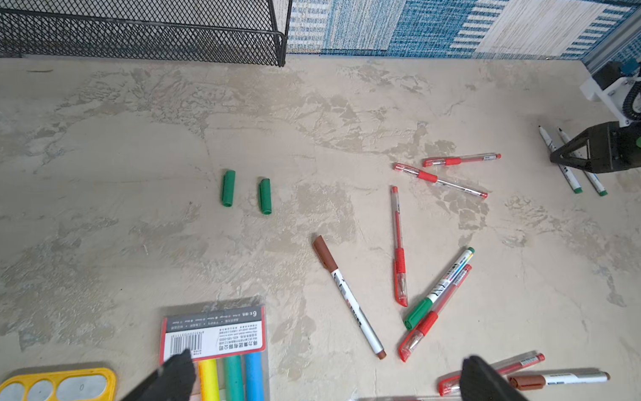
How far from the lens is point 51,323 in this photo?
0.856 ft

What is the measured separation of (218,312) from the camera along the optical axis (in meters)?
0.277

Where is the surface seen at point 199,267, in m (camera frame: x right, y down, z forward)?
(-0.128, 0.067, 0.305)

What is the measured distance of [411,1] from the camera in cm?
47.3

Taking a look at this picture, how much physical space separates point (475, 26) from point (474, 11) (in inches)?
1.23

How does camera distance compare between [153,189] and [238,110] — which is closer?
[153,189]

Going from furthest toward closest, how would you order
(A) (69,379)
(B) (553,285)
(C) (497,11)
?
(C) (497,11) → (B) (553,285) → (A) (69,379)

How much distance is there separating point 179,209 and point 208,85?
183 mm

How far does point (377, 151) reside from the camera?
42.2 centimetres

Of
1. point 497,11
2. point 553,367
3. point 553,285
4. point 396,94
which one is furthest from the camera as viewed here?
point 497,11

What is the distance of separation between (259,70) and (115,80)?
0.188m

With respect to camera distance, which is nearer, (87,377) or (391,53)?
(87,377)

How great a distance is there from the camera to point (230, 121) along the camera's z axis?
39.4cm

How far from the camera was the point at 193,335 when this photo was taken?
10.30 inches

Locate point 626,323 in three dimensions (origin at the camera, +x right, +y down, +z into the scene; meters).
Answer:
(0.427, 0.160, 0.378)

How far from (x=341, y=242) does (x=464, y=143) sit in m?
0.281

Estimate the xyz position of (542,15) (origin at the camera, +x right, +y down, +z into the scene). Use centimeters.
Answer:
(43.8, -34.0, 55.8)

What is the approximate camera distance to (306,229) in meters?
0.347

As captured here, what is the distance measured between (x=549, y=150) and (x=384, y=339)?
45.6 centimetres

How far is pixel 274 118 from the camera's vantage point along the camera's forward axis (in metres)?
0.412

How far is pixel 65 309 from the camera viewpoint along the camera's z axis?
0.878 feet

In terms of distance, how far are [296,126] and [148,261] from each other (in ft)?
0.793

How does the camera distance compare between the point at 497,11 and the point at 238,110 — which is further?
the point at 497,11
